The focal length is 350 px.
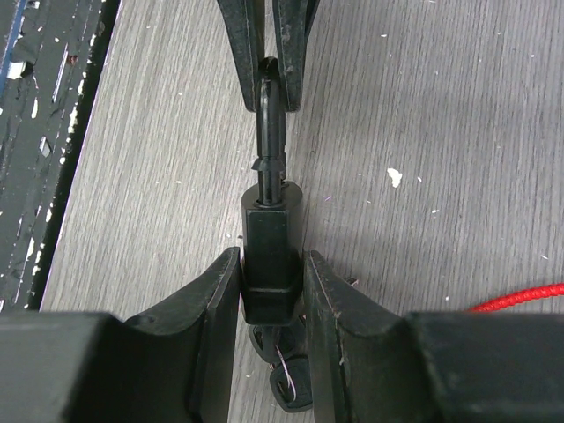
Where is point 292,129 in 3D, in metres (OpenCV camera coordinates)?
(0.009, -0.049, 0.198)

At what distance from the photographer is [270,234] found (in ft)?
0.421

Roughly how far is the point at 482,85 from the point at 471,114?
0.056 feet

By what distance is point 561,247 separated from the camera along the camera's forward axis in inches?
6.68

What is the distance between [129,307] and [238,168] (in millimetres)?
102

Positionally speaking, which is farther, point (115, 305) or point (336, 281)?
point (115, 305)

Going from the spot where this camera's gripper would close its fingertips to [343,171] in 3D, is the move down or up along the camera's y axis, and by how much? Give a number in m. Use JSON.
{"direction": "up", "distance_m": 0.042}

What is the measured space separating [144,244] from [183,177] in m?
0.045

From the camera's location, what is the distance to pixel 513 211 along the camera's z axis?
175 mm

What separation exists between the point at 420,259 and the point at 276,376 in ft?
0.309

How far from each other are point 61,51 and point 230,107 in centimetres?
12.7

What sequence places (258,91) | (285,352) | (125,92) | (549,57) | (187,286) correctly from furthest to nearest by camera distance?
(125,92) > (549,57) > (285,352) > (258,91) > (187,286)

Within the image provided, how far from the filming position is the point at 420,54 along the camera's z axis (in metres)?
0.193

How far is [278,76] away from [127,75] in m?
0.140

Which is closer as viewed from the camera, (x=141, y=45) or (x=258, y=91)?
(x=258, y=91)

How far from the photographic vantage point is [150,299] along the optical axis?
19.8 cm

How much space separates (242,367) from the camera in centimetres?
6.6

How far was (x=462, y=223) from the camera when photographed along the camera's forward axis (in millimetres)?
178

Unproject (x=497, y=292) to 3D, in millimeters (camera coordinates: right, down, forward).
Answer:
(110, 38, 171)

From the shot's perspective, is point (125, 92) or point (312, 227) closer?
point (312, 227)

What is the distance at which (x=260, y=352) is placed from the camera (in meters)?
0.157

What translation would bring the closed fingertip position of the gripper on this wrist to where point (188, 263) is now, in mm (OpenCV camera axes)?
(-49, 9, 48)

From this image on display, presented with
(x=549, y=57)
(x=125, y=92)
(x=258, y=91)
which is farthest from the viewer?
(x=125, y=92)

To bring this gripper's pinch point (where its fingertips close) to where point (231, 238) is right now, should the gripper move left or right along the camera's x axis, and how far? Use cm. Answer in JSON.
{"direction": "left", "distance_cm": 2.4}

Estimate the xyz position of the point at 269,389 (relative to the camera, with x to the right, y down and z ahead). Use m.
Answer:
(-0.004, 0.092, 0.182)

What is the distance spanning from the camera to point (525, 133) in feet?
0.588

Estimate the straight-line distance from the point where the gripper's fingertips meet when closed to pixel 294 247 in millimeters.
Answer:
19
